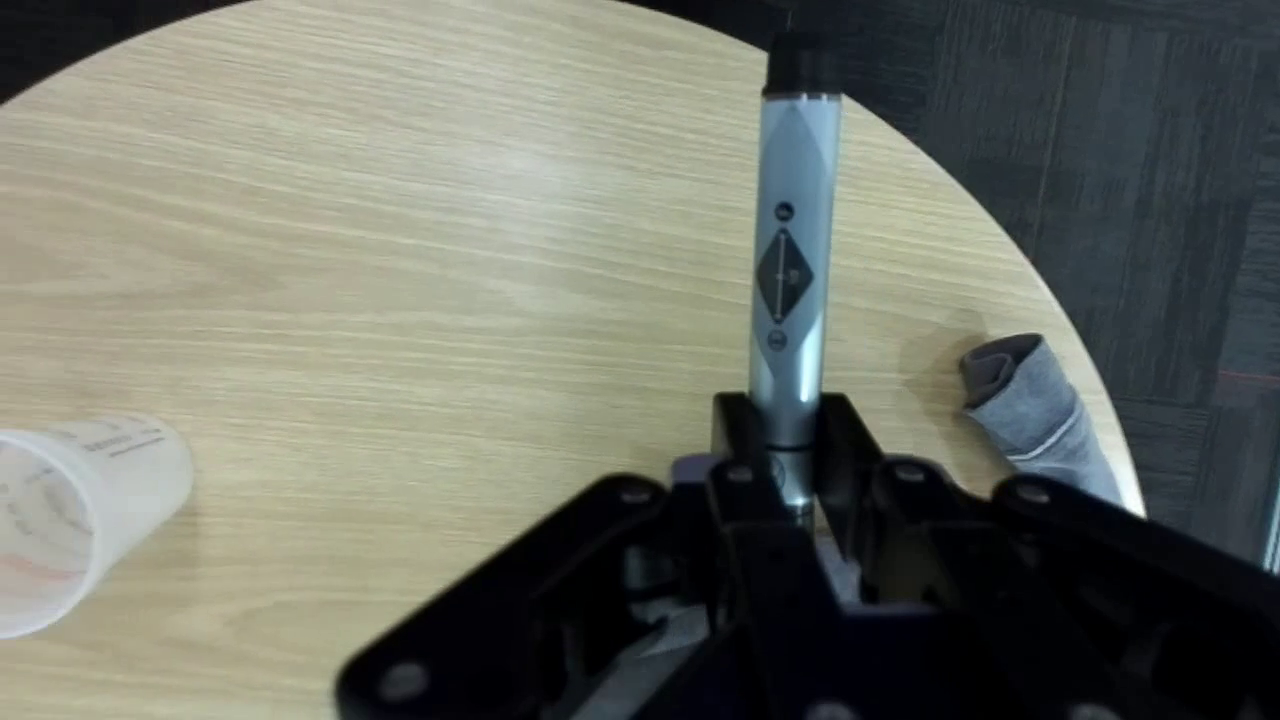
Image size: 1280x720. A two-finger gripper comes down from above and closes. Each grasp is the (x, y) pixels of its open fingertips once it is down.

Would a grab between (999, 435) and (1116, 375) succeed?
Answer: No

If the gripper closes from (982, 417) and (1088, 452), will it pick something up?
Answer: No

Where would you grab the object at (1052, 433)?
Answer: [[1018, 474], [1057, 345]]

